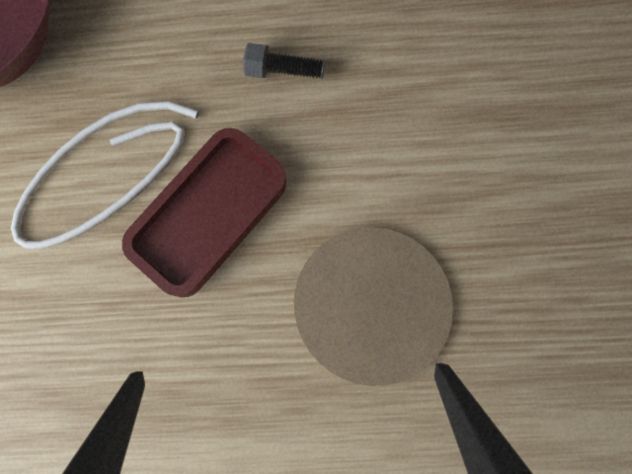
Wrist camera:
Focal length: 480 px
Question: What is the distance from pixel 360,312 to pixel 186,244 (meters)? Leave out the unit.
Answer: 0.106

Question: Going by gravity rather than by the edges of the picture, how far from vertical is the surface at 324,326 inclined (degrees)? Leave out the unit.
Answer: 90

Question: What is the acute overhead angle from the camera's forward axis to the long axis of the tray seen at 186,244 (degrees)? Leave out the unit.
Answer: 37

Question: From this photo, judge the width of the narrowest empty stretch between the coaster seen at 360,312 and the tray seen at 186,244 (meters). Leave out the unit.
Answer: 0.036

